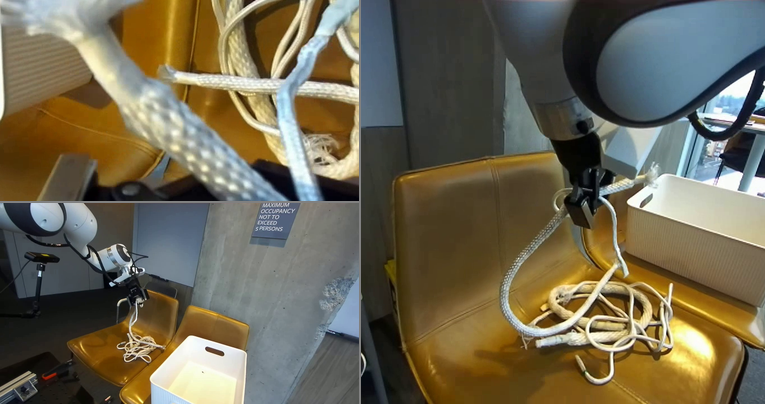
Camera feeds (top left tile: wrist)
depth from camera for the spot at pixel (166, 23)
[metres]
0.456 metres
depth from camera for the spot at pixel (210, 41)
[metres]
0.435 metres
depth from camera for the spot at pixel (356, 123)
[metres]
0.374 metres
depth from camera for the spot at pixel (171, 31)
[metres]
0.454 metres
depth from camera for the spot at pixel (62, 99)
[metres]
0.551 metres
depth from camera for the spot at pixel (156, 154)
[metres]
0.455 metres
